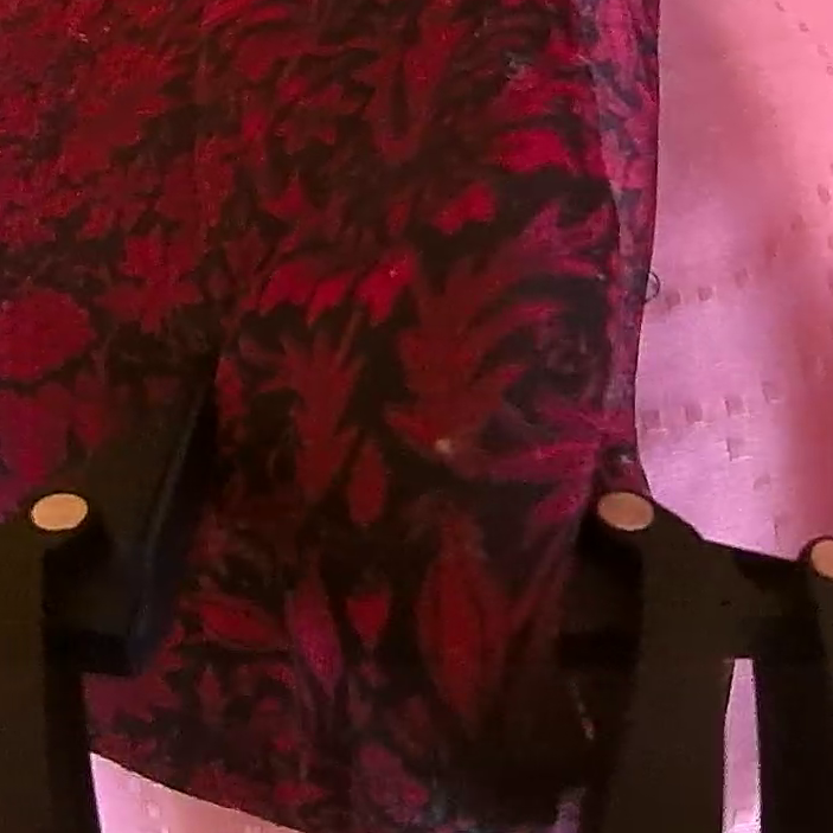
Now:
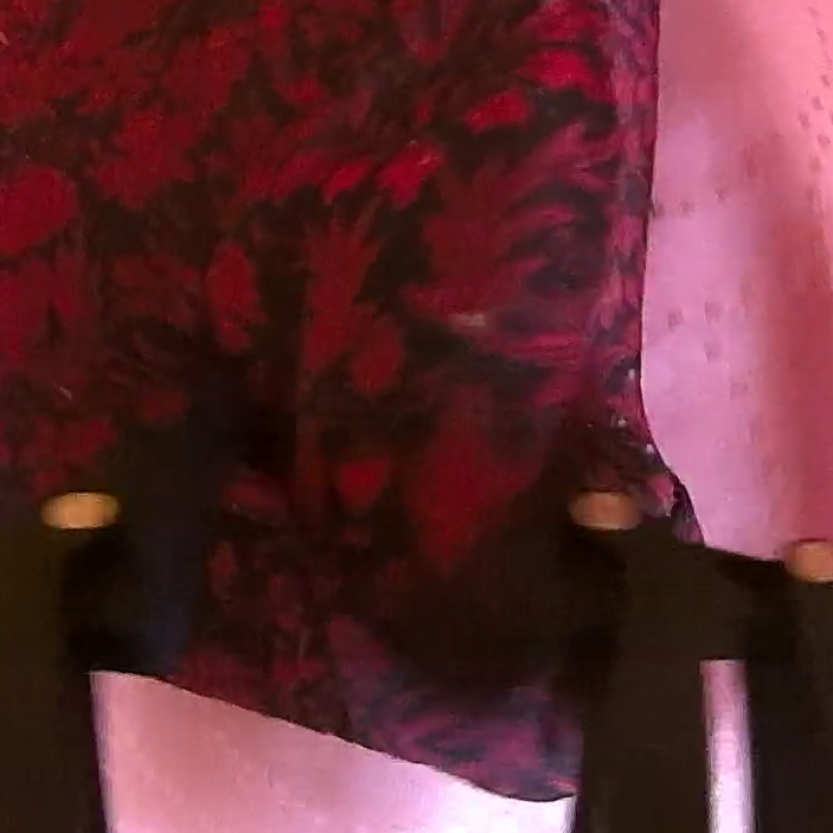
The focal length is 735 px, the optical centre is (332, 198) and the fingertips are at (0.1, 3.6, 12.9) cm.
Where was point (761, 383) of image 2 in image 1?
[786, 478]
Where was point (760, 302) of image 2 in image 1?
[782, 394]
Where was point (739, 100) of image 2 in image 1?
[758, 176]
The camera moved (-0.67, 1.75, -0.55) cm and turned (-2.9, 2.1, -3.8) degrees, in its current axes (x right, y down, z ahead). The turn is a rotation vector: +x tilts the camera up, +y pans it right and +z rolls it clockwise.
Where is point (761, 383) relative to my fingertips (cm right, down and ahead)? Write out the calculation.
Match in image 1: (786, 478)
Lens distortion: too large to triangulate
Estimated depth ≈ 12.7 cm
Right of the camera ≈ 8.7 cm
Down from the camera ≈ 3.8 cm
From the fingertips = (right, down, depth) − fingertips = (8.7, 3.8, 12.7) − (0.1, 3.6, 12.9) = (8.6, 0.2, -0.2) cm
Between the fingers? no
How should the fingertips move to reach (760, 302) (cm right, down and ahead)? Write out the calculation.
Match in image 1: (782, 394)
Lens distortion: too large to triangulate
Estimated depth ≈ 13.6 cm
Right of the camera ≈ 9.1 cm
Down from the camera ≈ 2.2 cm
From the fingertips = (right, down, depth) − fingertips = (9.1, 2.2, 13.6) − (0.1, 3.6, 12.9) = (9.0, -1.4, 0.7) cm
Between the fingers? no
